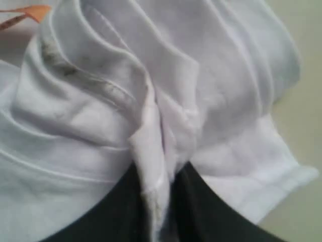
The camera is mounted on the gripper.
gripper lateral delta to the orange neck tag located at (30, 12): Left: 0.072 m.
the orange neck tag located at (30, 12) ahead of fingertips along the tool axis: 0.045 m.
